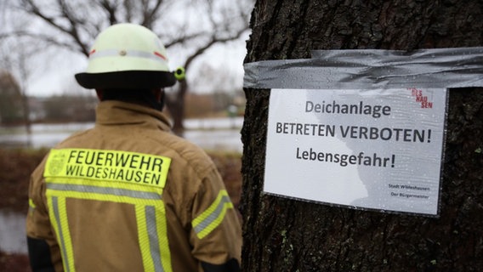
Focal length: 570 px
The camera sees the white helmet at (127,60) at a depth of 165 centimeters.
Measured from the camera, the farther of the warning sign at (357,146) and the reflective stripe at (103,190) is the reflective stripe.
Measured from the camera, the closer of the jacket collar at (129,115) and pixel (372,186) is pixel (372,186).
The distance from the camera to pixel (385,113) is 99 centimeters.
Between pixel (391,234) and pixel (117,37), the lens is nearest to pixel (391,234).
